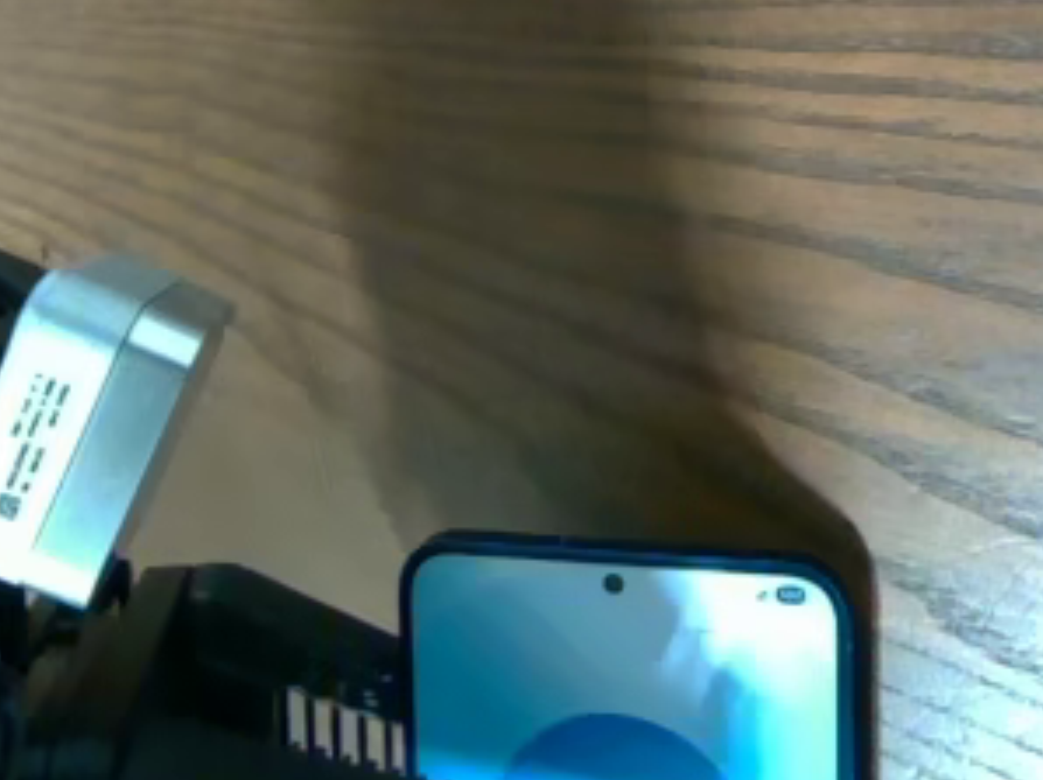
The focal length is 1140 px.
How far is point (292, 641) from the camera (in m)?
0.205
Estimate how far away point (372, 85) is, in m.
0.268
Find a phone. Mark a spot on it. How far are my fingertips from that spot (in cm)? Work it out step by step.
Where the fingertips would meet: pixel (519, 639), depth ≈ 9.5 cm
Phone: pixel (628, 669), depth ≈ 18.3 cm
Ahead = object depth - fingertip depth = 18.3 - 9.5 = 8.8 cm
Right of the fingertips ≈ 1.7 cm
Down from the fingertips ≈ 3.7 cm
Straight-line distance = sqrt(ahead^2 + right^2 + down^2) = sqrt(8.8^2 + 1.7^2 + 3.7^2) = 9.7 cm
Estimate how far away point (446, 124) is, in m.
0.249
